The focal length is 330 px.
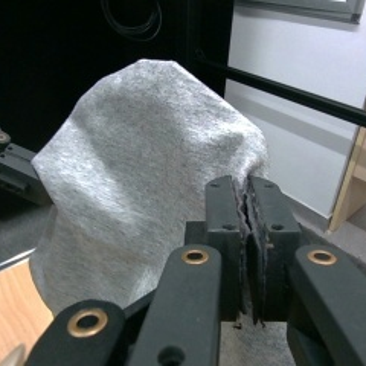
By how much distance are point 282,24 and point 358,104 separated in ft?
1.54

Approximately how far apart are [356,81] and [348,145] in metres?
0.26

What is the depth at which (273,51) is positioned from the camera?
144.3 centimetres

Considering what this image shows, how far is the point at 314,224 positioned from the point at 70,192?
156.5 cm

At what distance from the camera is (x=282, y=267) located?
0.08 m

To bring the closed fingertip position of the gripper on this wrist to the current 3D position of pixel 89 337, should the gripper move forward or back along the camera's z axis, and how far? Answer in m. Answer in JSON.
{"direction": "back", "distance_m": 0.057}

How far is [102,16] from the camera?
130.2 cm

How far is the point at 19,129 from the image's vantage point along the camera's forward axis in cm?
131.8

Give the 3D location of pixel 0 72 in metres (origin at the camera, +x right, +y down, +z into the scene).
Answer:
(-0.622, -0.380, 1.189)

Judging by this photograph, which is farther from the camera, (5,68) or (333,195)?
(333,195)

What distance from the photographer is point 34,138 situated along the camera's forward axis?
136.8 cm

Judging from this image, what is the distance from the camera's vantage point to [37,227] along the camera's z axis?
5.132ft

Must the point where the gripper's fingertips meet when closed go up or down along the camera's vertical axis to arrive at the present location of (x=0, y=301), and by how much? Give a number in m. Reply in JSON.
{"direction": "down", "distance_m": 0.179}

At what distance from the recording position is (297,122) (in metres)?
1.46

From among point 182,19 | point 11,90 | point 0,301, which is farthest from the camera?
point 182,19

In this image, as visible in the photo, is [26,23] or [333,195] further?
[333,195]

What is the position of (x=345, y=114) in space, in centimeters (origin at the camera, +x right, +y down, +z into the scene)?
(49.0, -20.4, 95.7)

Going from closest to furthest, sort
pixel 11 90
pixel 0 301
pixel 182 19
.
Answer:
pixel 0 301 < pixel 11 90 < pixel 182 19

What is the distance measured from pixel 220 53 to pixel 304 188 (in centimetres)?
73.4

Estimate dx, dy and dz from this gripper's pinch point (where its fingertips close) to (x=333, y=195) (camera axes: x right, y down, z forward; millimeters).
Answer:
(662, 53, 1333)

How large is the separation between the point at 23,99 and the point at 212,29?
0.80 m

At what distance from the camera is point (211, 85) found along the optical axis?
1.47 meters

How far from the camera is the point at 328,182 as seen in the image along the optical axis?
1.44 m

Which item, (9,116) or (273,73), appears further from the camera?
(273,73)

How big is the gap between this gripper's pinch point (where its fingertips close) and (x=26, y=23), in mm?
1302

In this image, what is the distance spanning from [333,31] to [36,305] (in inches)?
50.90

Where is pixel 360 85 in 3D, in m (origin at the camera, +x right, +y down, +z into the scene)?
(0.670, -0.366, 1.192)
